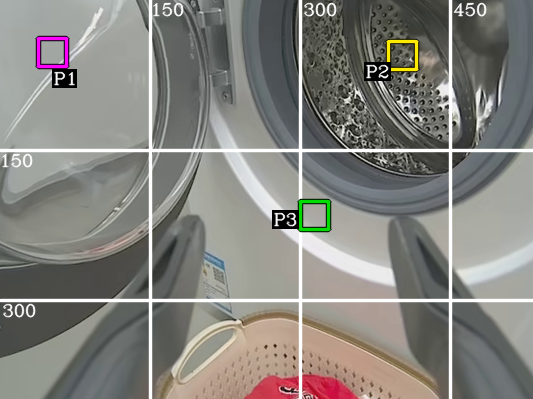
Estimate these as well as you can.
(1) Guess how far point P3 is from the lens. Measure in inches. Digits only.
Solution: 22.5
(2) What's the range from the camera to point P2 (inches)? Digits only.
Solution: 19.3
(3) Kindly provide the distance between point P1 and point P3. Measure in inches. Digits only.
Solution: 12.7
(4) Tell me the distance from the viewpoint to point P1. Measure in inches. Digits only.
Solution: 15.2
